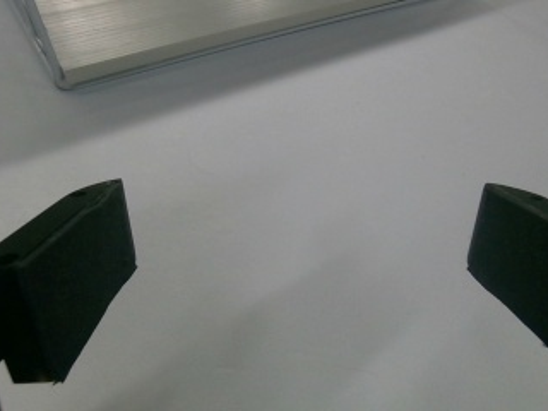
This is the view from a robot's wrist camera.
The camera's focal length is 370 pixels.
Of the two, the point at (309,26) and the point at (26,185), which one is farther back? The point at (309,26).
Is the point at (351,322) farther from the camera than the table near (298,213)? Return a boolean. false
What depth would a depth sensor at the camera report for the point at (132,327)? Roughly 144mm from the viewpoint.
